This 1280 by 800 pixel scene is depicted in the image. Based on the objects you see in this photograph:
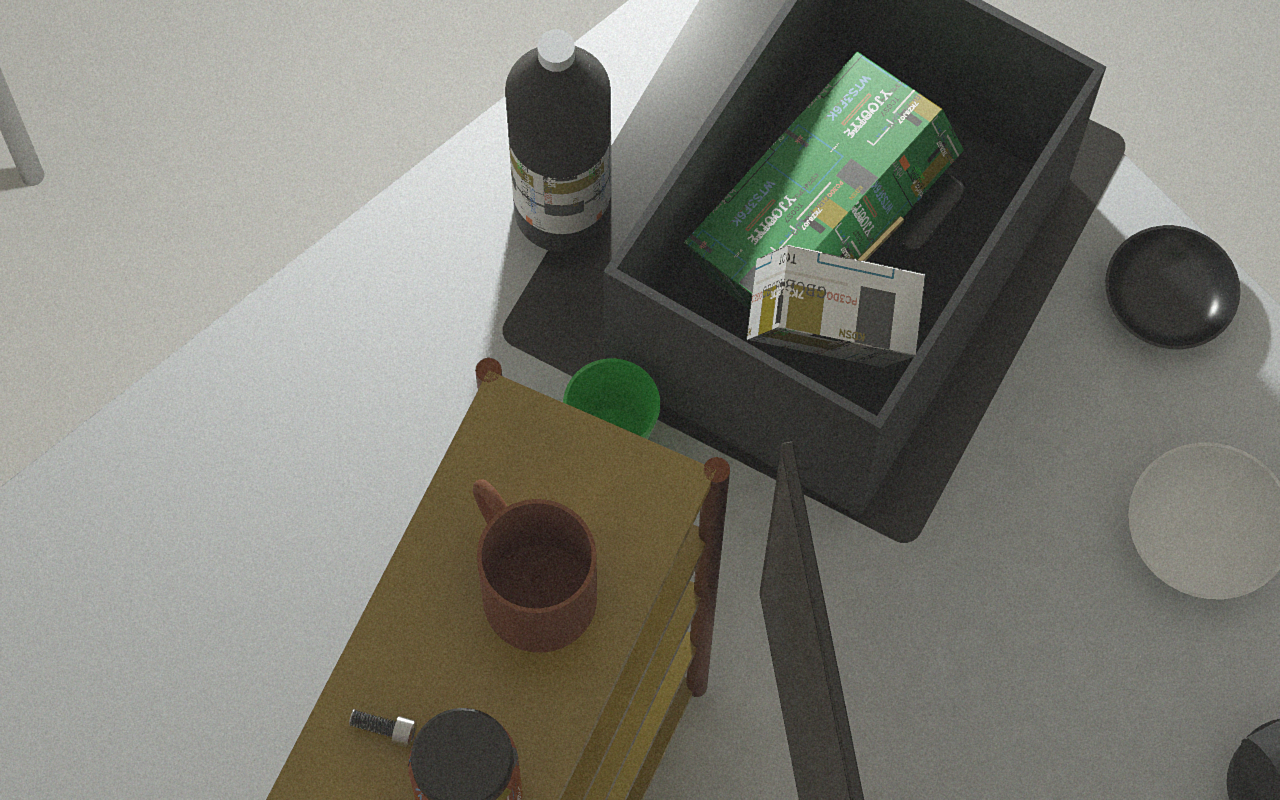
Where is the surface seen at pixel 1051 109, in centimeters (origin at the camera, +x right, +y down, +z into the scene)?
(35.8, -25.3, 259.9)

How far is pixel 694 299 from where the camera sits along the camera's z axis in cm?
265.8

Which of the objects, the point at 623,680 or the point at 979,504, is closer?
the point at 623,680

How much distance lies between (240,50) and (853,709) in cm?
145.4

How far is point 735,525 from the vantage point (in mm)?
2587

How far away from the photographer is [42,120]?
3.59 m

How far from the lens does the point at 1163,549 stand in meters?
2.58

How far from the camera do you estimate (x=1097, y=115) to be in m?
3.60

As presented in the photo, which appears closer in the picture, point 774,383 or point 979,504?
point 774,383

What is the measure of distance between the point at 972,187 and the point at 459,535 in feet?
2.82

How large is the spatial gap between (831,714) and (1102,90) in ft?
5.71

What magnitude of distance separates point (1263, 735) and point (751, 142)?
0.69 metres

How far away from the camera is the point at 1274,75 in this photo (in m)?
3.62

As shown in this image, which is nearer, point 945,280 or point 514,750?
point 514,750

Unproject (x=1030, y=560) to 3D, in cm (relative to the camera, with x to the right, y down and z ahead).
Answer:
(33.7, 13.8, 257.7)

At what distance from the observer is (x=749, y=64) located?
2499mm

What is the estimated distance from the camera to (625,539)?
2.00m
